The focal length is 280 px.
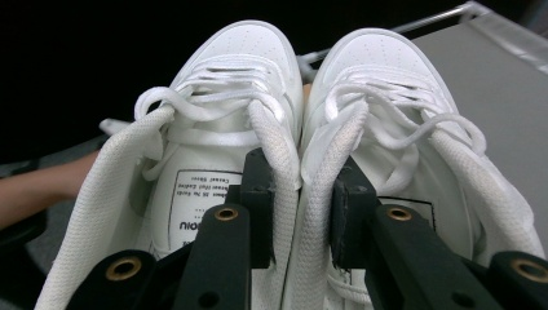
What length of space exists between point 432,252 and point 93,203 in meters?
0.10

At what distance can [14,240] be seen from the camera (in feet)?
1.26

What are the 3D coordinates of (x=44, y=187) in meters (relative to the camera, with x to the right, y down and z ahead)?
(-0.302, 0.043, 0.369)

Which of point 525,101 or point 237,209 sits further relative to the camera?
point 525,101

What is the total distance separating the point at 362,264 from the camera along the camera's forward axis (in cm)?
8.0

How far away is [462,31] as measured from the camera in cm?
41.5

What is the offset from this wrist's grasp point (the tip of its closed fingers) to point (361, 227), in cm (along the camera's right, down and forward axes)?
(1.6, 1.2, -3.4)

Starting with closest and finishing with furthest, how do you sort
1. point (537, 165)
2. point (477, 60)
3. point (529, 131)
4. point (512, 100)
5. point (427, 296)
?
point (427, 296) → point (537, 165) → point (529, 131) → point (512, 100) → point (477, 60)

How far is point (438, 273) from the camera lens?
5.3 centimetres

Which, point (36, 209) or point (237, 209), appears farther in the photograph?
point (36, 209)

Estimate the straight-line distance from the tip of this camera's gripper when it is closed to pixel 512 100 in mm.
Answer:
365

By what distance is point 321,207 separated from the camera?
8.7 cm

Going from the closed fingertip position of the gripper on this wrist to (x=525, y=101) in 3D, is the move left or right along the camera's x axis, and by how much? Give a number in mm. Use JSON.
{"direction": "right", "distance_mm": 291}

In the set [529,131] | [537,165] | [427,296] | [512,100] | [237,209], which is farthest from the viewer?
[512,100]

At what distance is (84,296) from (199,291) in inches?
0.82

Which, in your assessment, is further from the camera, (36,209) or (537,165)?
(36,209)

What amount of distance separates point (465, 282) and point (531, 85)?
41.8cm

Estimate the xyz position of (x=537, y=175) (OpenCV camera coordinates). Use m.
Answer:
(0.268, 0.020, 0.282)

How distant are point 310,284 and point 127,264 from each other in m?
0.06

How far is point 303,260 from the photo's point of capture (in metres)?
0.09

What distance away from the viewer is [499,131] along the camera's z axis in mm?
317

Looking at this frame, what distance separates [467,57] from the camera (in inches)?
15.16

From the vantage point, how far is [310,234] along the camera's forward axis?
8.8 centimetres

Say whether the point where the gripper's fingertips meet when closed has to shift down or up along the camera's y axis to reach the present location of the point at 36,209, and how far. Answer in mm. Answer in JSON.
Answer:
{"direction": "down", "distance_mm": 66}

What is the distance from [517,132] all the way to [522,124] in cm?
1.4

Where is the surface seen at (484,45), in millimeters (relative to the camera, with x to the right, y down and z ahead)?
(297, -154, 391)
